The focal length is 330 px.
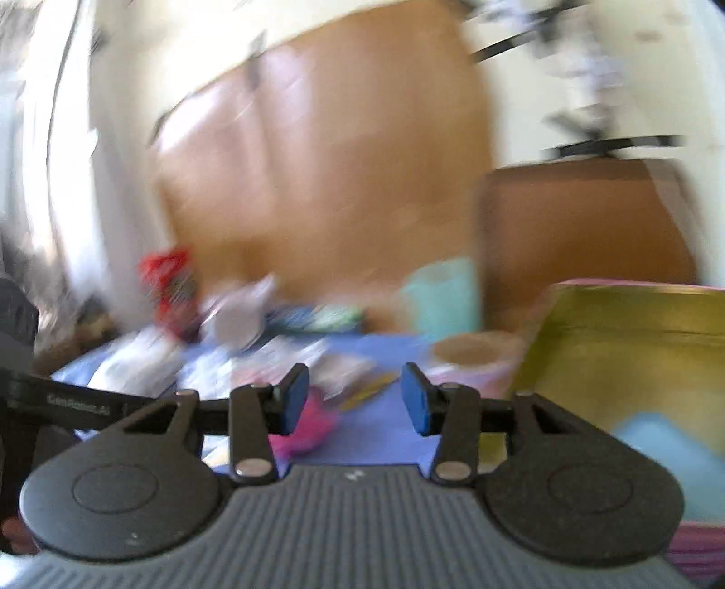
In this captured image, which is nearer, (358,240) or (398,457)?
(398,457)

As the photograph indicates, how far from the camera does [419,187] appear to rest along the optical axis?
487 millimetres

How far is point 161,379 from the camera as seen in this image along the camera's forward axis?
408mm

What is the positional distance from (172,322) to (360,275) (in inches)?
14.29

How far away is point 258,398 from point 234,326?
480 mm

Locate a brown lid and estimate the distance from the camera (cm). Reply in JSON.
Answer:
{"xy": [476, 354], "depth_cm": 27.0}

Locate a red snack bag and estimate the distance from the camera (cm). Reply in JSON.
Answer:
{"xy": [170, 281], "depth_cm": 56.3}

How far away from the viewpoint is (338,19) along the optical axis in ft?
1.44

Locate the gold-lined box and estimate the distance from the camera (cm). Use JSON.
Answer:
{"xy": [635, 354], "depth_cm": 24.9}

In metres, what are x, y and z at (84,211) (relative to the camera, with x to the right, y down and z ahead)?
(-0.746, -0.221, 0.706)

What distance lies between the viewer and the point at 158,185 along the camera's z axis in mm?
741

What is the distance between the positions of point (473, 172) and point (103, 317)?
34.96 inches

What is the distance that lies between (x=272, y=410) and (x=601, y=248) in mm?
457

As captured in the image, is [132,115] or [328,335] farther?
[132,115]

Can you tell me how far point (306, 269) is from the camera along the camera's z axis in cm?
62.7

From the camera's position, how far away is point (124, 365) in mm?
369

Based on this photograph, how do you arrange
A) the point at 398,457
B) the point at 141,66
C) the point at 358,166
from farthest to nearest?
the point at 141,66 > the point at 358,166 > the point at 398,457

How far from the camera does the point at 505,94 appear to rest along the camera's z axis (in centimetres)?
38.6

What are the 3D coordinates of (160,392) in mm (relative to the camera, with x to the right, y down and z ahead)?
(-268, 143, 404)

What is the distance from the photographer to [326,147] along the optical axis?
530mm
